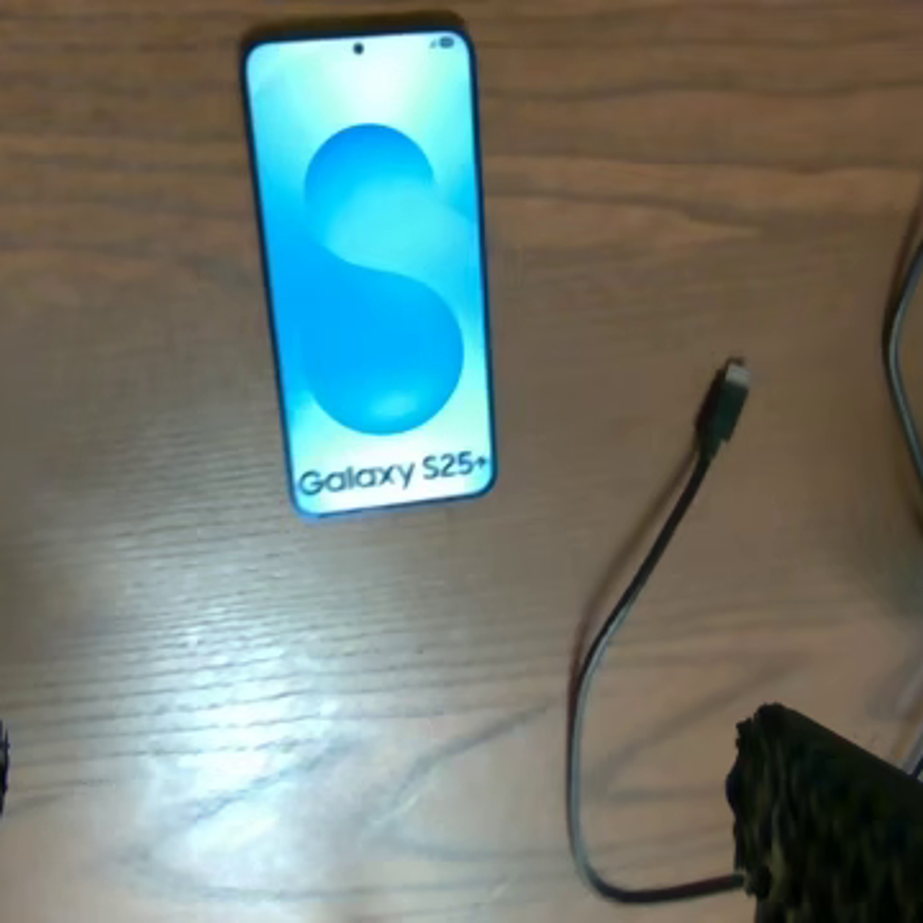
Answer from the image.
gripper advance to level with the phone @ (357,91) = 8.4 inches.
